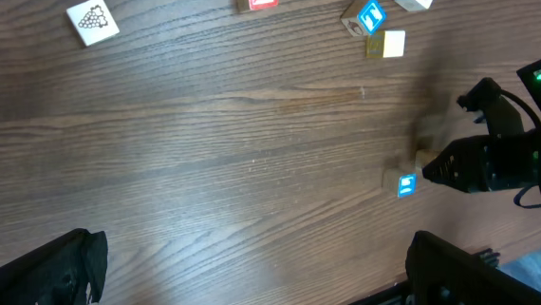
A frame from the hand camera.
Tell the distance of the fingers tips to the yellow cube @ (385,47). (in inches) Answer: 13 in
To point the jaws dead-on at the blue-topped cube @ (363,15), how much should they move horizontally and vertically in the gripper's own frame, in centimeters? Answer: right by 13 cm; up by 4 cm
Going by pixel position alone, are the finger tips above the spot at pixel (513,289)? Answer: yes
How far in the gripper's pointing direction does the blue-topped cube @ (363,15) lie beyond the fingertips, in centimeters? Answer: 29 cm
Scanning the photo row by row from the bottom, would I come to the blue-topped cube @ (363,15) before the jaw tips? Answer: no
